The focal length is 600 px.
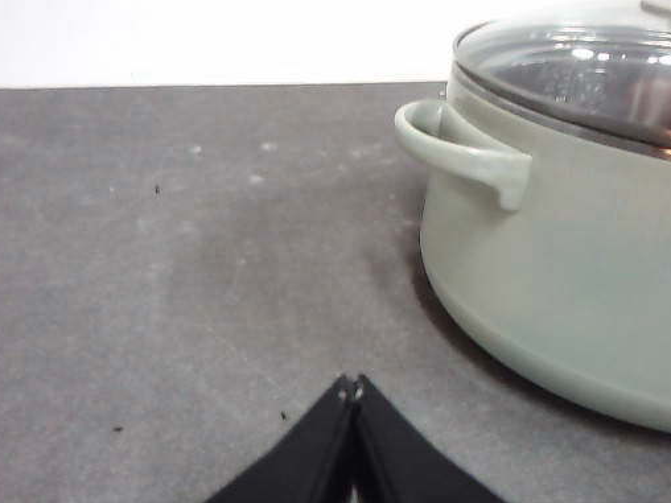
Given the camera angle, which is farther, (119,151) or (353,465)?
(119,151)

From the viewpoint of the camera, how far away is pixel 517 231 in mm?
246

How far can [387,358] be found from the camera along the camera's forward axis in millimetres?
307

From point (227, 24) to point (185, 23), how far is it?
0.04 m

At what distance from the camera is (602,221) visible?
0.22m

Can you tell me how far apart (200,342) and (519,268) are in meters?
0.17

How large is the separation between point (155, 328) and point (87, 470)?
0.302 feet

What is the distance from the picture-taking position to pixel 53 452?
25.2 centimetres

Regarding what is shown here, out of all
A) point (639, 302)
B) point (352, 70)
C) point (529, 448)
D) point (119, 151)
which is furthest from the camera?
point (352, 70)

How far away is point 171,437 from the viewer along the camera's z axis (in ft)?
0.85

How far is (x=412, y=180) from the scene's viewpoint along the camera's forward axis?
498mm

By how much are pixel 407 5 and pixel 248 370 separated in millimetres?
541

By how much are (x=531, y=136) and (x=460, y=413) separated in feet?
0.42

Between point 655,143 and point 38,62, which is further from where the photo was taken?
point 38,62

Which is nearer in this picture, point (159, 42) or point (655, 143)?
point (655, 143)

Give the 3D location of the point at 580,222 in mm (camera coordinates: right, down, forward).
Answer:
(92, -11, 224)

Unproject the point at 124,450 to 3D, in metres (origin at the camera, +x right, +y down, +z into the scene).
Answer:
(-0.089, 0.084, 0.254)

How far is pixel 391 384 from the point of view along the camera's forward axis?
11.45 inches

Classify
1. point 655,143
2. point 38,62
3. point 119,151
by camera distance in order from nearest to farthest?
point 655,143 < point 119,151 < point 38,62

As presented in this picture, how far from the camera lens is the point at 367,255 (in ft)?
1.29

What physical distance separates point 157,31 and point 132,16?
1.09 inches

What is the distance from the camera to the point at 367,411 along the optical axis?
0.359 ft

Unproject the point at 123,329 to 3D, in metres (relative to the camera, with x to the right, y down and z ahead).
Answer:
(-0.113, 0.042, 0.322)
